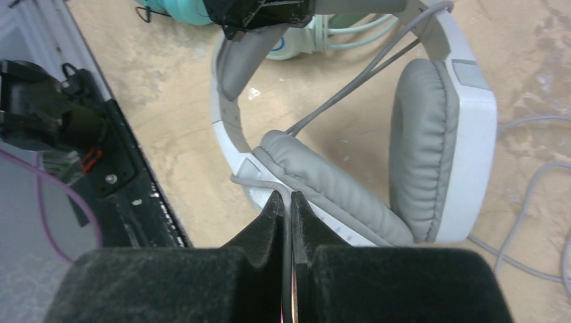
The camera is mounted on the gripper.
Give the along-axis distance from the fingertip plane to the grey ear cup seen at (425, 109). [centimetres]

4.5 cm

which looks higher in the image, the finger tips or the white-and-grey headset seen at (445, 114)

the white-and-grey headset seen at (445, 114)

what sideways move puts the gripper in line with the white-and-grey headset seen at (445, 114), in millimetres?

right 87 mm

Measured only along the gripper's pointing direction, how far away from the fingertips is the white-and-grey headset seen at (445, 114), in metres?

0.041 m

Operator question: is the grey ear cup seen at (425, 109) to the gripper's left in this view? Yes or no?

no

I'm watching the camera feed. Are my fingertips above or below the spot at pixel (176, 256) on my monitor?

above

